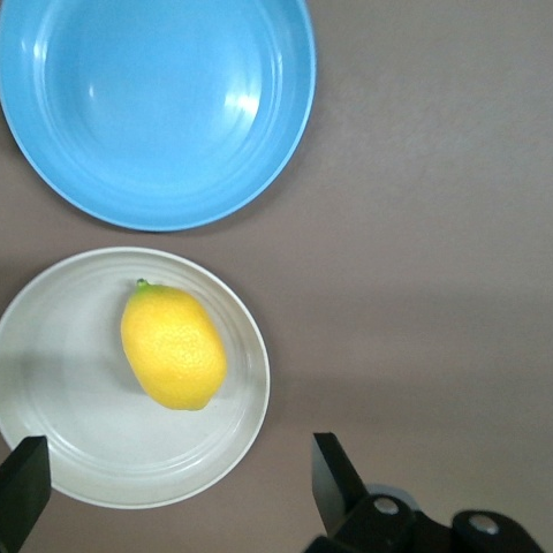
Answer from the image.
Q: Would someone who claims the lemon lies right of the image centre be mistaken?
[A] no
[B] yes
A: [B] yes
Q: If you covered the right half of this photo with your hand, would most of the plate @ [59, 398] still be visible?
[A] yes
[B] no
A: [A] yes
